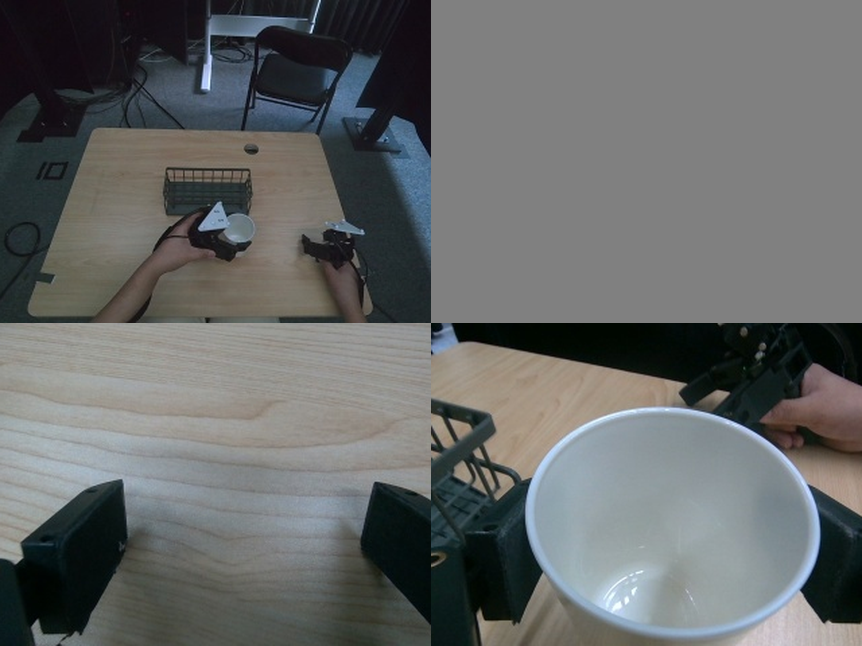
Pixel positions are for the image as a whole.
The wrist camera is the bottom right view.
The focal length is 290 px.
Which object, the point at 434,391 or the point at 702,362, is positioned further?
the point at 702,362

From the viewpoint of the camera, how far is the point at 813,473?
288mm

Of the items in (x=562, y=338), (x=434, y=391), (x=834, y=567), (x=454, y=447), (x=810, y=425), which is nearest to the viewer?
(x=834, y=567)

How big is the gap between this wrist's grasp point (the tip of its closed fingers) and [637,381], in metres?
0.322

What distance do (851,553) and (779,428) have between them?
0.258 meters

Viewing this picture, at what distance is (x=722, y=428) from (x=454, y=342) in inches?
88.60

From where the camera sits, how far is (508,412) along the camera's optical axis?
33.1 centimetres

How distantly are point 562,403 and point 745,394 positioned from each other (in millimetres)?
213

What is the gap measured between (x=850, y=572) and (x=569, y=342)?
1.364 meters

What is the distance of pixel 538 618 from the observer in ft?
0.586

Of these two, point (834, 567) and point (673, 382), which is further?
point (673, 382)

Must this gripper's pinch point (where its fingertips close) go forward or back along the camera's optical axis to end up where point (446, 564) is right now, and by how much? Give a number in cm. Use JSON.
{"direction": "back", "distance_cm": 5.4}

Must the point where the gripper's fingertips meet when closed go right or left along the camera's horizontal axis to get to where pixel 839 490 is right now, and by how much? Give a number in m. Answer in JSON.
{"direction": "right", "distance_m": 0.172}

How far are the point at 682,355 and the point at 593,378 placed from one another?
2.555 feet

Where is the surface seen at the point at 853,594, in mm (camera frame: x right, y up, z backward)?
(50, -27, -72)

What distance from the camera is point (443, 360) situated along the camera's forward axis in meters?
0.418

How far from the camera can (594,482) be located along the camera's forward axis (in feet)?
0.300

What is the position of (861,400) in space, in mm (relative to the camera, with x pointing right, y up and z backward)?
(191, 75, -267)

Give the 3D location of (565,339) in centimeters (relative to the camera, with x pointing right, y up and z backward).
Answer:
(-34.6, 61.4, -122.0)

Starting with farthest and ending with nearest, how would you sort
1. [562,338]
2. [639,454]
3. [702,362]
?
[562,338]
[702,362]
[639,454]

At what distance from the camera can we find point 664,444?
0.303ft

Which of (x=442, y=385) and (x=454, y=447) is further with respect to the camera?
(x=442, y=385)

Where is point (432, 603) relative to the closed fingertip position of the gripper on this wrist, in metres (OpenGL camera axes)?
(-0.043, -0.014, 0.063)

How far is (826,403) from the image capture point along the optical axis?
0.867ft

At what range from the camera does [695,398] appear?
0.352m

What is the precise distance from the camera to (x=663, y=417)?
8.8cm

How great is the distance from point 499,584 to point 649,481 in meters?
0.055
